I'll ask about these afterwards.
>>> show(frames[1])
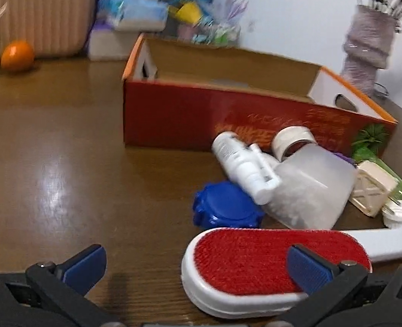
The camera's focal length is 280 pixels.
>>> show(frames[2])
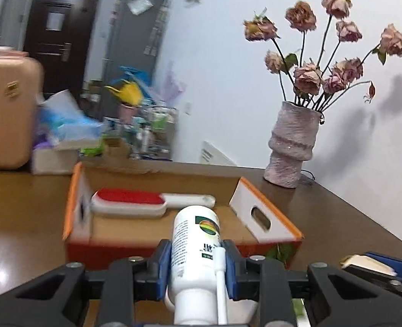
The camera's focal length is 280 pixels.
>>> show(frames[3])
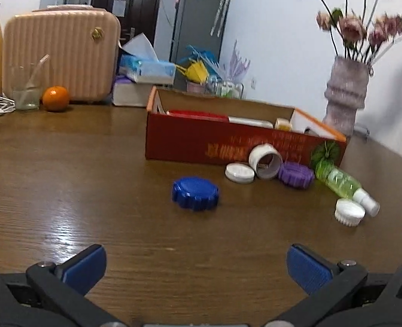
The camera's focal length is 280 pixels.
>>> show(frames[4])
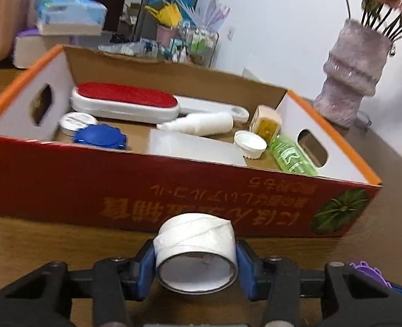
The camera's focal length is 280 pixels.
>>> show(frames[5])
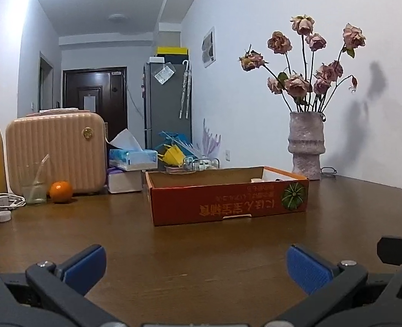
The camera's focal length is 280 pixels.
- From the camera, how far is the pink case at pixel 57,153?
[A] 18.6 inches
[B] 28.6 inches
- [B] 28.6 inches
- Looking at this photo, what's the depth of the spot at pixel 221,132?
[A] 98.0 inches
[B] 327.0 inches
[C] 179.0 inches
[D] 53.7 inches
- [A] 98.0 inches
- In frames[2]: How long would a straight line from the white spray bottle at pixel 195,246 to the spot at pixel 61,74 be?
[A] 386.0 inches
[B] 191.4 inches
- [B] 191.4 inches
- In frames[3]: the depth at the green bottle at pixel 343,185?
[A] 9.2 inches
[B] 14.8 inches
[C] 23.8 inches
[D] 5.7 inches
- [B] 14.8 inches
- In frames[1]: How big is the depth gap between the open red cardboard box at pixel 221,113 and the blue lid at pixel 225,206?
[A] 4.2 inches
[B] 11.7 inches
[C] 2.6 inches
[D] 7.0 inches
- [C] 2.6 inches
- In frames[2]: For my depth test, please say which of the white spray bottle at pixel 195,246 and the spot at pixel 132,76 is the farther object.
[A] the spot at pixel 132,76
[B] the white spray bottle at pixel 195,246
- [A] the spot at pixel 132,76
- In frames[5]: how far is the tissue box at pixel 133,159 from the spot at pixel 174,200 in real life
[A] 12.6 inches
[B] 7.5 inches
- [A] 12.6 inches
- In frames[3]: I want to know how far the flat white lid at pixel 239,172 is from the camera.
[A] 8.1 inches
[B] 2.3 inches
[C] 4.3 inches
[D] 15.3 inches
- [D] 15.3 inches
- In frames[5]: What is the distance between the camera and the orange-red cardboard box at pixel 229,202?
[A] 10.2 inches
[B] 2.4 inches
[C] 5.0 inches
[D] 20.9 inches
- [D] 20.9 inches
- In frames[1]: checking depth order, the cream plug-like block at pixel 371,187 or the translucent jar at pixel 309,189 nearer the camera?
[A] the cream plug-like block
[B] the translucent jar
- [B] the translucent jar
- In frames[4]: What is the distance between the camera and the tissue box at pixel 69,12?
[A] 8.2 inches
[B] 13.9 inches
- [B] 13.9 inches
